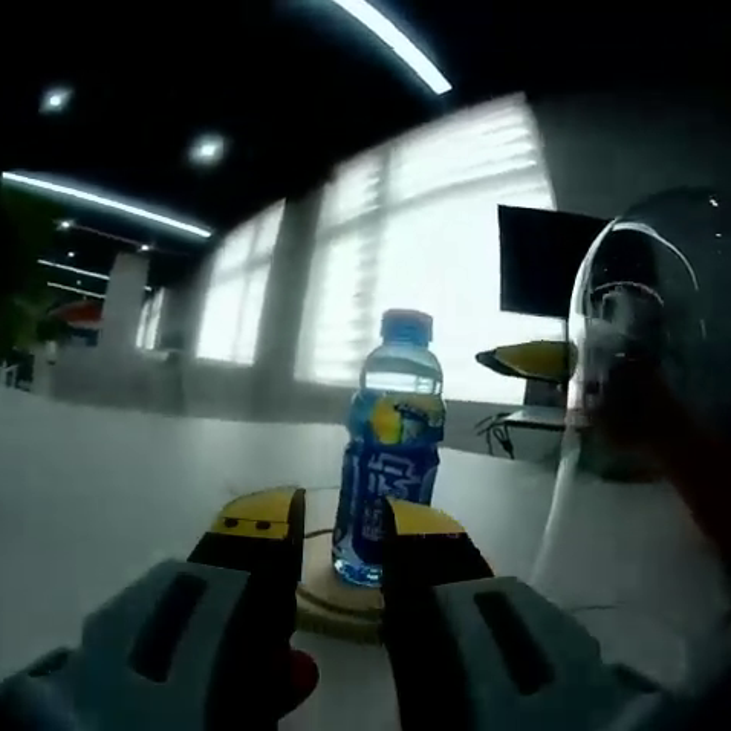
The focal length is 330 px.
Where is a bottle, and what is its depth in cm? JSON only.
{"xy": [395, 424], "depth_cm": 20.4}
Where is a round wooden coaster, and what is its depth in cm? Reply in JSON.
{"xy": [340, 610], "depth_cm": 16.4}
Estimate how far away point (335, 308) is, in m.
2.237
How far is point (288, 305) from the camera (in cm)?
261.1
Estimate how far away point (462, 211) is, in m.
1.654
